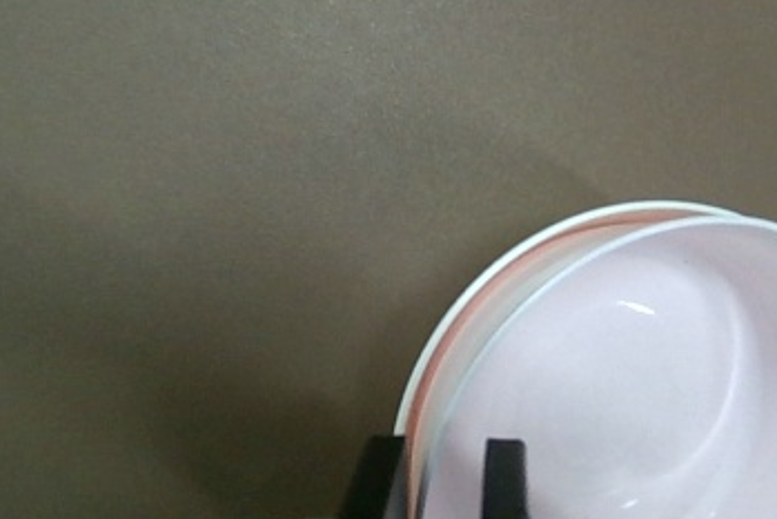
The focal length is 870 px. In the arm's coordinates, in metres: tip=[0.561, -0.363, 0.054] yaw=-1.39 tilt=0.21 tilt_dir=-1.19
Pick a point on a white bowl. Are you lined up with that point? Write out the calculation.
White bowl: pixel (448, 368)
Where the gripper would land: (415, 403)
Offset right in the image ≈ 0.004 m
Offset up in the image ≈ 0.020 m
Image right, in the arm's axes = (cos(yaw), sin(yaw)) = (cos(-1.39), sin(-1.39)) = (0.180, -0.984)
Image up, in the arm's axes = (-sin(yaw), cos(yaw)) = (0.984, 0.180)
Move = offset right × image right + offset up × image up = 0.004 × (0.180, -0.984) + 0.020 × (0.984, 0.180) = (0.020, 0.000) m
New position = tip + move = (0.561, -0.363) + (0.020, 0.000) = (0.581, -0.363) m
Distance to move = √(0.020² + 0.000²) = 0.02000 m
Lined up (within 0.02 m)? 0.02000 ≥ 0.02, so no
